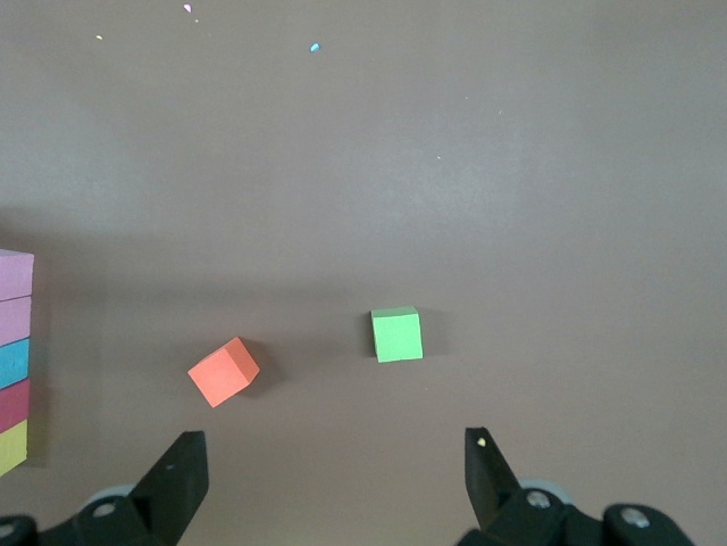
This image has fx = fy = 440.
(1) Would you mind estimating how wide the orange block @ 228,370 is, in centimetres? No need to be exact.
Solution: I'd put it at 8 cm.
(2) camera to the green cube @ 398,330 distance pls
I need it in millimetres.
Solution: The camera is 564 mm from the green cube @ 398,330.
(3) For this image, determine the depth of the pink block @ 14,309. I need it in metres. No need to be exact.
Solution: The pink block @ 14,309 sits about 0.59 m away.
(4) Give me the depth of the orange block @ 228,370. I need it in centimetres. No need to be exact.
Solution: I'd estimate 58 cm.
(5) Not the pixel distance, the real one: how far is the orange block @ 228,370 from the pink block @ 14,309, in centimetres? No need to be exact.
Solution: 31 cm or so.
